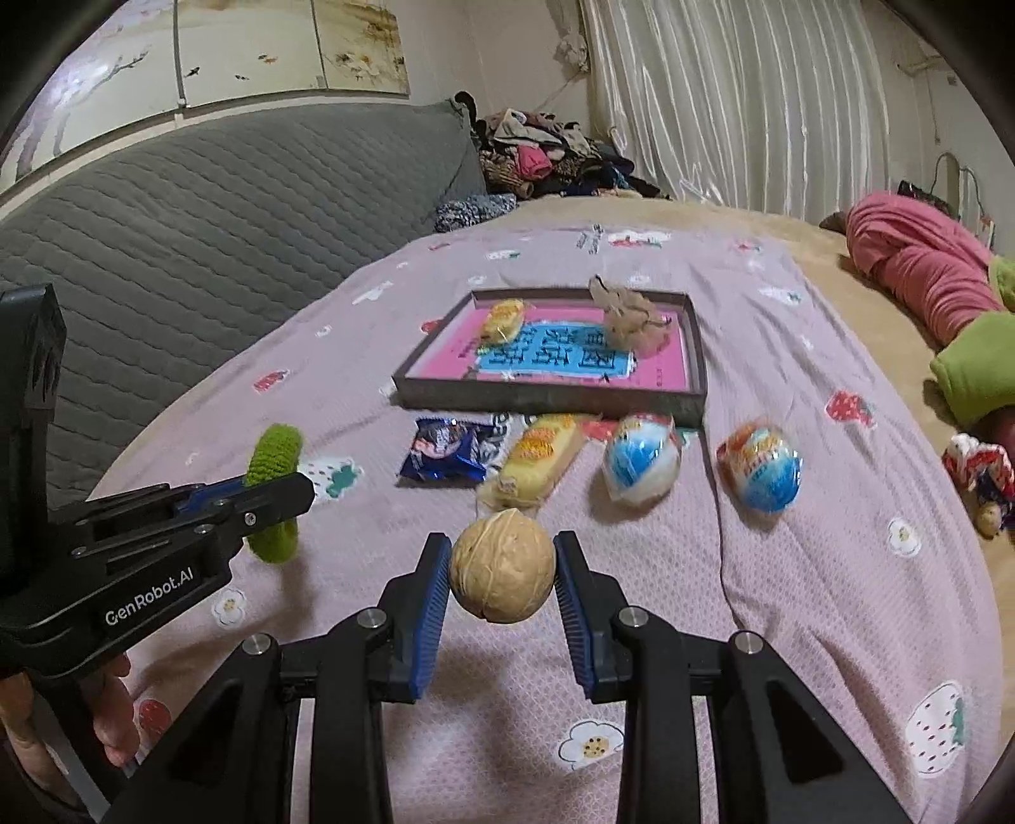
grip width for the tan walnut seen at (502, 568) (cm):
3
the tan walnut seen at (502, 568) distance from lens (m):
0.10
